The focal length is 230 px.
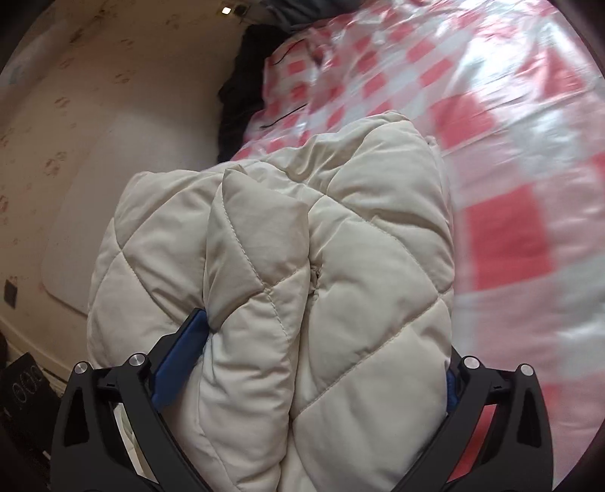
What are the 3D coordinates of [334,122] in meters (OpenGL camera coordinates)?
(0.052, 0.188, -0.315)

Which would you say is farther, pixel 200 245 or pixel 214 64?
pixel 214 64

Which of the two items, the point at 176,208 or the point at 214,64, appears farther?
the point at 214,64

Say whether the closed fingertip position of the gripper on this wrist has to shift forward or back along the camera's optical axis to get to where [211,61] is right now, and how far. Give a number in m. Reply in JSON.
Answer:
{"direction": "forward", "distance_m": 0.745}

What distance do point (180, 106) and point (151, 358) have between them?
3.607 feet

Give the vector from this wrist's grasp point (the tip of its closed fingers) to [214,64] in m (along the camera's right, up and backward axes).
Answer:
(-0.452, 0.993, -0.757)

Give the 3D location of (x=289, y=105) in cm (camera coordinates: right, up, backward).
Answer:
(-3.0, 38.1, -55.0)

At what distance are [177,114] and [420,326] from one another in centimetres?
110.6

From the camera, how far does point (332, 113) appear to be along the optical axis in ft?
1.106

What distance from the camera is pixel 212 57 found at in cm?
87.6

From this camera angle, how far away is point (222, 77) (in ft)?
2.980

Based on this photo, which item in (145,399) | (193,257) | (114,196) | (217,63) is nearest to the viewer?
(145,399)

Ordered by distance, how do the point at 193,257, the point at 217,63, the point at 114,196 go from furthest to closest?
the point at 217,63, the point at 114,196, the point at 193,257

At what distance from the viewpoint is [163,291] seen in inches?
4.18

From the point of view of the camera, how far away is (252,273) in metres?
0.088

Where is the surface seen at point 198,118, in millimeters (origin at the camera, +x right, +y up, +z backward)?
(-450, 562, -844)

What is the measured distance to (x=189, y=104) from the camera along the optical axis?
82.0 cm

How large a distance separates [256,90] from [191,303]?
33.62 inches

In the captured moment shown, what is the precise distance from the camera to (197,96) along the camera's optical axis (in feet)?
2.759

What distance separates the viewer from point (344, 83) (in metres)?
0.348

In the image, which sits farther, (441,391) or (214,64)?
(214,64)

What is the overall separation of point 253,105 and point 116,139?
0.615 m

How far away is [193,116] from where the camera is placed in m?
0.833

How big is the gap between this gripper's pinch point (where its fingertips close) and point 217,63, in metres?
1.341

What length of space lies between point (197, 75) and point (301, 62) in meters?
0.644

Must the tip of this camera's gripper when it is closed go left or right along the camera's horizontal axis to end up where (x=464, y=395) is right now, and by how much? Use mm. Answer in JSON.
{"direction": "right", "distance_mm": 47}

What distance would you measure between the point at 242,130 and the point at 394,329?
31.48 inches
